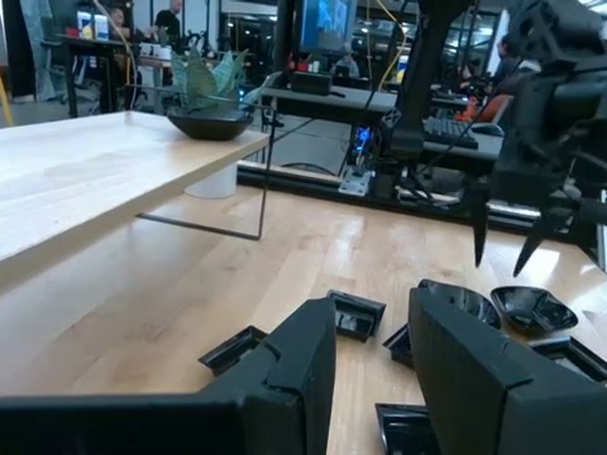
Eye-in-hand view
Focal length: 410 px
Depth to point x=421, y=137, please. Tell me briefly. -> Around 26.5 inches.
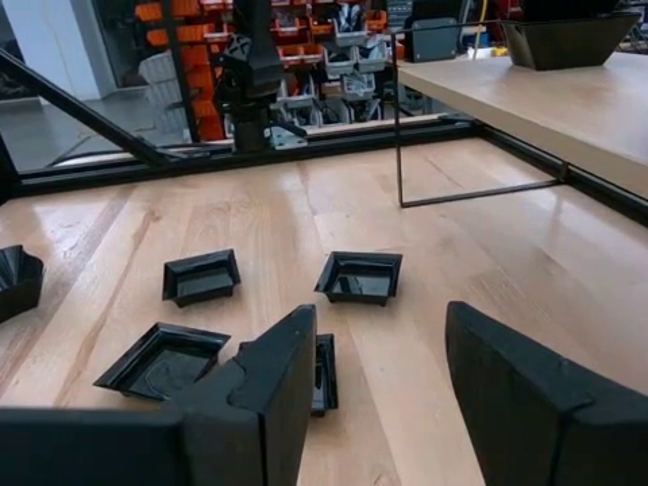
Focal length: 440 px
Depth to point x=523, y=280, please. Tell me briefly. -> Around 14.7 inches.
